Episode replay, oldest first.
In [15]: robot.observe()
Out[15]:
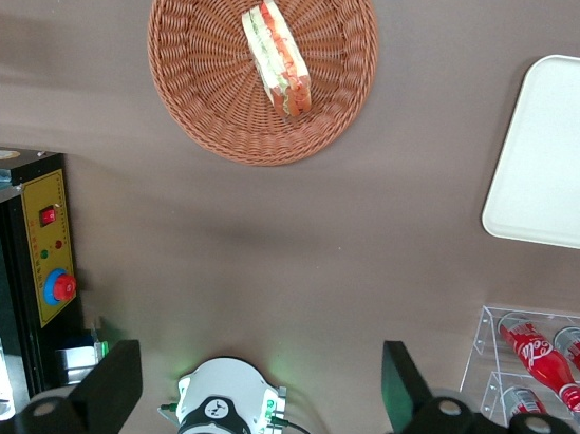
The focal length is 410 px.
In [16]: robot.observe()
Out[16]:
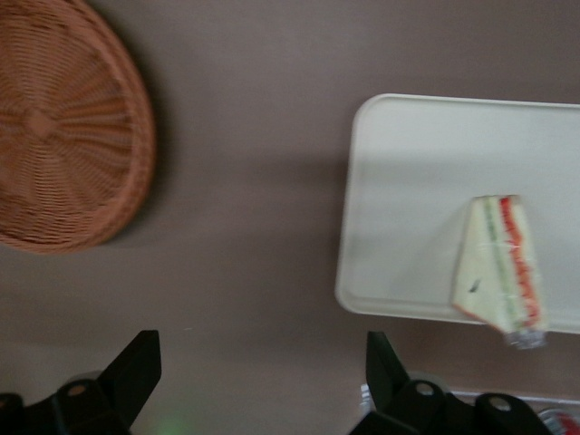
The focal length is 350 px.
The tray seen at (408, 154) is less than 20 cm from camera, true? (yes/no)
No

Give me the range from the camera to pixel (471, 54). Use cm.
34.7 cm

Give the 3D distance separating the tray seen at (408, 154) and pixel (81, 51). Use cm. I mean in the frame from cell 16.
36.5 cm

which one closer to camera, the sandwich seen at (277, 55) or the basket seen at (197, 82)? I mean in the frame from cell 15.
The sandwich

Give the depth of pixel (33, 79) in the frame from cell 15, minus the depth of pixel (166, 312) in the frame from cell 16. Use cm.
11.7 cm

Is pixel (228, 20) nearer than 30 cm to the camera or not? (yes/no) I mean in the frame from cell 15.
No

